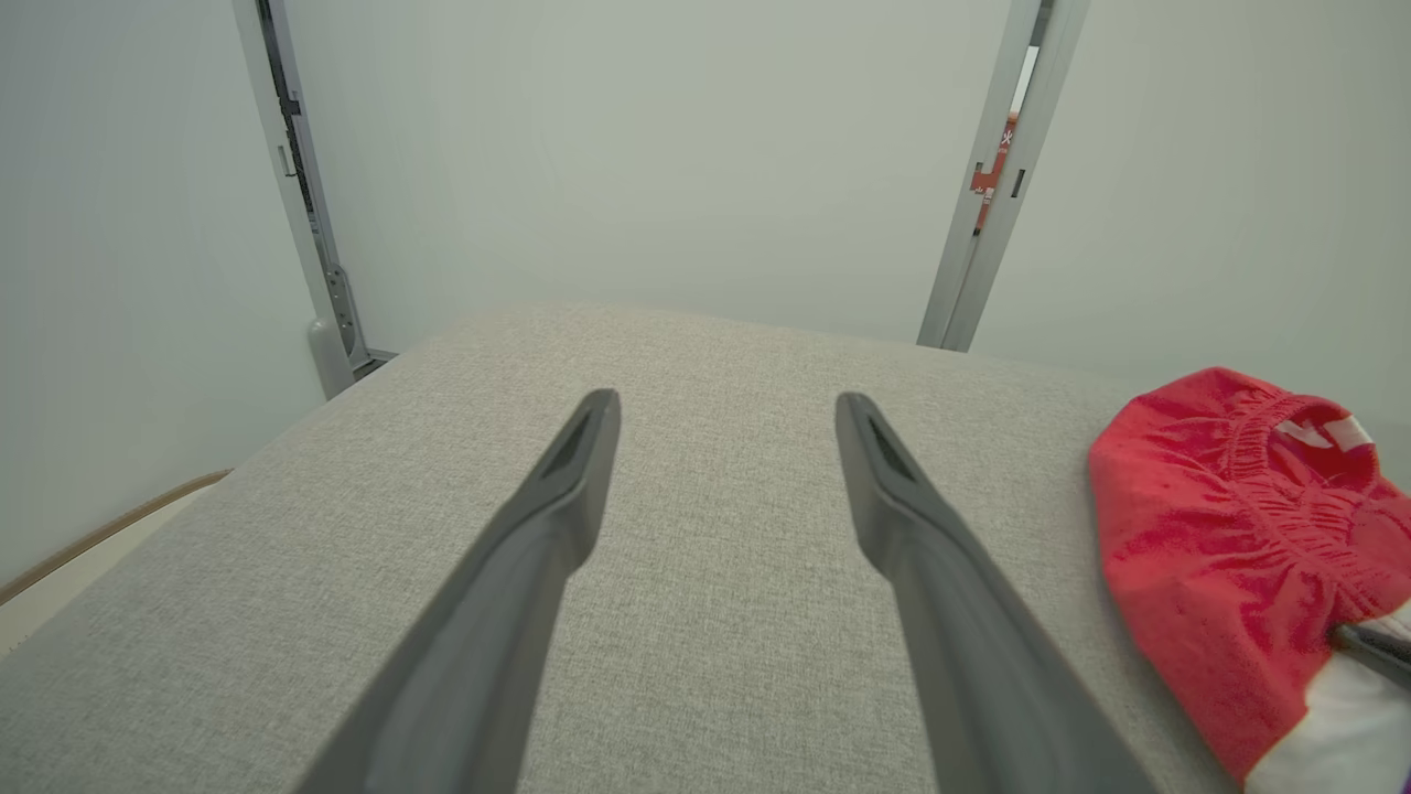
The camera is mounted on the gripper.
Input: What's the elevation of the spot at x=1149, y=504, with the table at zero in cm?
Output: 3.8 cm
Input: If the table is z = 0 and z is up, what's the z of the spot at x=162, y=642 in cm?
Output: 0.0 cm
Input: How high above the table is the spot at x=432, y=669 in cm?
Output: 15.7 cm
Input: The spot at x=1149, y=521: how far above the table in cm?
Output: 3.5 cm
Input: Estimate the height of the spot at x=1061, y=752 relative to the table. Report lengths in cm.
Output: 16.0 cm
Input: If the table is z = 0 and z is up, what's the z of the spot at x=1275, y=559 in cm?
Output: 4.6 cm
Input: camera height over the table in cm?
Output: 21.6 cm
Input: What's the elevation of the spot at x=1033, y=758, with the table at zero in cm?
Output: 15.9 cm
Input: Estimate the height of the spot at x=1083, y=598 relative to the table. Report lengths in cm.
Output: 0.0 cm
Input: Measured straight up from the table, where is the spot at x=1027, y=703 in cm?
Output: 15.9 cm
